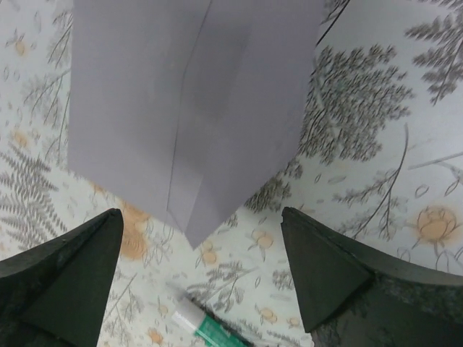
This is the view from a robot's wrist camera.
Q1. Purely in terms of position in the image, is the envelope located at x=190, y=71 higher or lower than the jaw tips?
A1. higher

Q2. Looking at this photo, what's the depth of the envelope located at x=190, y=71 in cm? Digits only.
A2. 17.6

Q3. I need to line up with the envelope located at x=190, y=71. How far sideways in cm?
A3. 0.6 to the left

